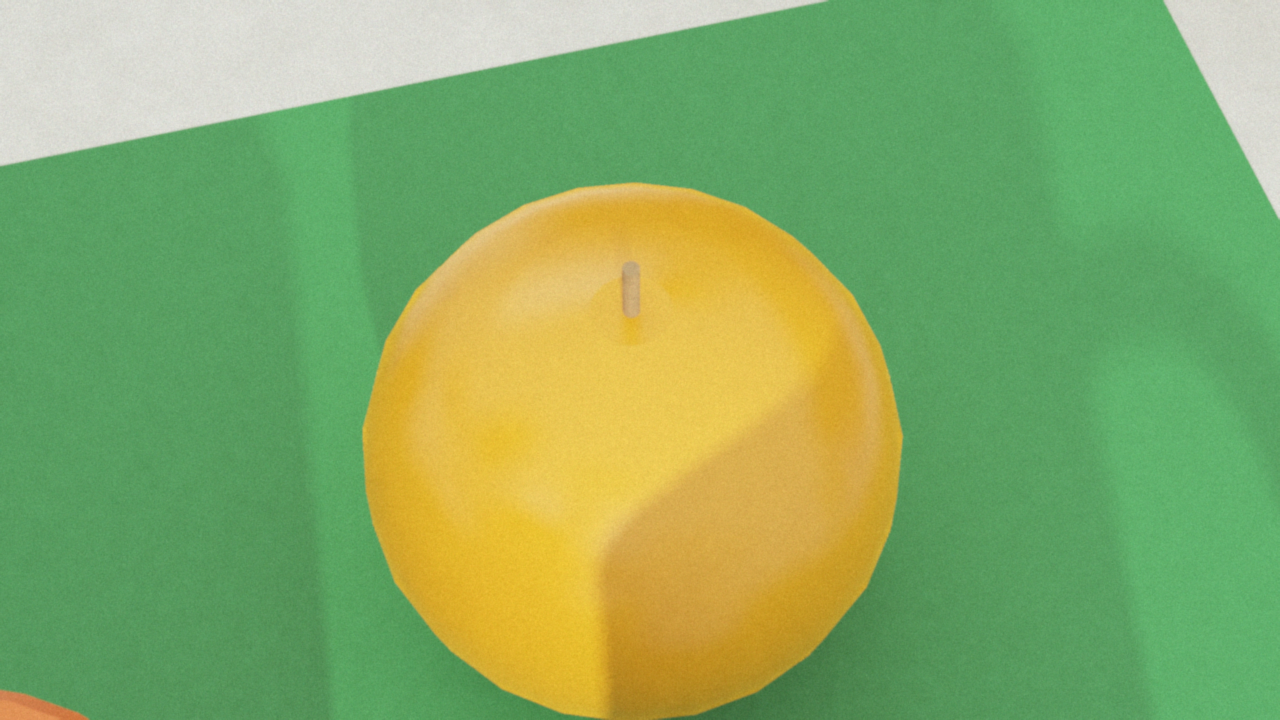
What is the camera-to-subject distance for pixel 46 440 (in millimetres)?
390

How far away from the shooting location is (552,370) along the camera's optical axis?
12.15 inches

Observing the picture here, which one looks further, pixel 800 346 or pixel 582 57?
pixel 582 57

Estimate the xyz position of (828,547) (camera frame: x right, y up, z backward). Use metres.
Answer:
(0.027, -0.027, -0.317)

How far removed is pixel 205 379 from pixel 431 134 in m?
0.068

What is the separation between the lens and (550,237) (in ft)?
1.062

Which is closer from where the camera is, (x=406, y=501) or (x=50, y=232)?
(x=406, y=501)

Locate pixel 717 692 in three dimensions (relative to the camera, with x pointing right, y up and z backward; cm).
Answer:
(1.1, -4.9, -32.6)

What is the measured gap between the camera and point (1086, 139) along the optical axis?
0.428m

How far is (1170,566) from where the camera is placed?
376 mm

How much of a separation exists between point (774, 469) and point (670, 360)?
0.069 feet

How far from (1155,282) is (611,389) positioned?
5.67 inches

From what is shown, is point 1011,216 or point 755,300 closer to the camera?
point 755,300

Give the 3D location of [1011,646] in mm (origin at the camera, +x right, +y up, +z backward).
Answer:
(62, -48, -368)

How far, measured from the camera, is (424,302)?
0.329 meters

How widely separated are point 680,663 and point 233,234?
145mm

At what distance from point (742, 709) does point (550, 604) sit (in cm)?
6.4

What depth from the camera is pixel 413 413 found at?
31.8 centimetres

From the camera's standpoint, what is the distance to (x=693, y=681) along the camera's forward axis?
1.050ft

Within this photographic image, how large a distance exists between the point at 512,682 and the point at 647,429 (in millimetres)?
49

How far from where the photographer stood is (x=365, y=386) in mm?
396
